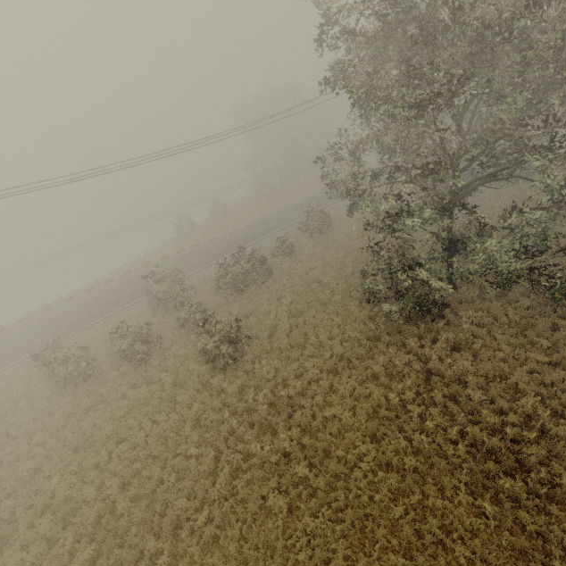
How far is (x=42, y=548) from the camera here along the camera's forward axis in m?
9.98

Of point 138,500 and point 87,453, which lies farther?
point 87,453

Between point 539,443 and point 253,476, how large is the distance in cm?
950

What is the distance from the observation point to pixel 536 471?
7.92m

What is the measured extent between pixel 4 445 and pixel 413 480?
19636 millimetres

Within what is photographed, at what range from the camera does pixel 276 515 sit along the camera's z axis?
30.5ft

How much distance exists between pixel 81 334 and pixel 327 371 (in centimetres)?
2143

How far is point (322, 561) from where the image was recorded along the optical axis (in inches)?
317

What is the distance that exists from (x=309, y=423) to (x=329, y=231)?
1952 cm

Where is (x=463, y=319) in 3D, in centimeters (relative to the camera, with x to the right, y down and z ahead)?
(854, 169, 1347)

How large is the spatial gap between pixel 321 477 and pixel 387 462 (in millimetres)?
2243

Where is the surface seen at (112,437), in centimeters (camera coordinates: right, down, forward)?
(-803, 726, 1347)

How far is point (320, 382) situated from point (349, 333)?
315 centimetres

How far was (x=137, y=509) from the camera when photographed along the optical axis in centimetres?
1040

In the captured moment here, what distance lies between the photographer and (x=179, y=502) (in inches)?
405

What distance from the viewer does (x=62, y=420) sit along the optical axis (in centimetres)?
1493

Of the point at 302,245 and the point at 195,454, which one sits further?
the point at 302,245

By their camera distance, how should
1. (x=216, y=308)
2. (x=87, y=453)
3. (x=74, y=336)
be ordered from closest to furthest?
(x=87, y=453)
(x=216, y=308)
(x=74, y=336)

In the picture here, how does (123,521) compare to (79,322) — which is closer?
(123,521)

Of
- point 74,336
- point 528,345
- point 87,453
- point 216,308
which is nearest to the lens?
point 528,345

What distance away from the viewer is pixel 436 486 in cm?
878
